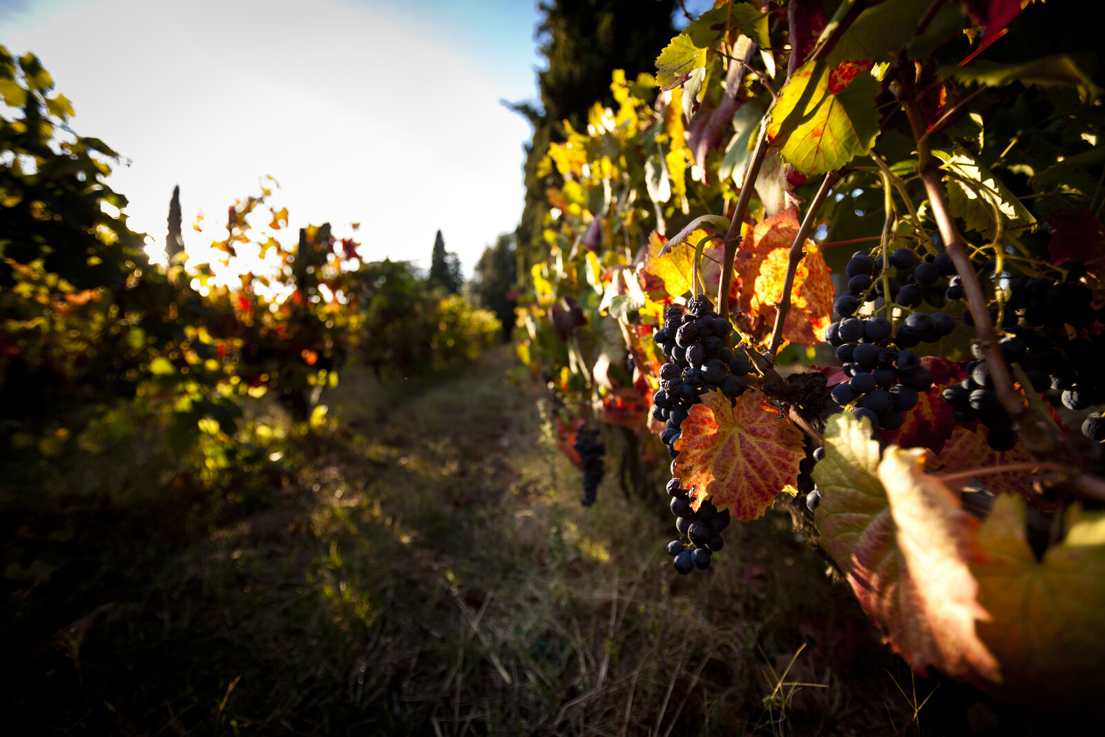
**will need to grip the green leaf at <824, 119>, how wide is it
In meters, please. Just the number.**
0.077

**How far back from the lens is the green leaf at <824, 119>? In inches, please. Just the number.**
12.6

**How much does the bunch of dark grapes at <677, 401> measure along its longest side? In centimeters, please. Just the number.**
20.7

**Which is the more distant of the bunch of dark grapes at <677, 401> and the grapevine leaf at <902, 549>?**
bunch of dark grapes

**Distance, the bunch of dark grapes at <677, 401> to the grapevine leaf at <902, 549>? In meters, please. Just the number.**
0.173

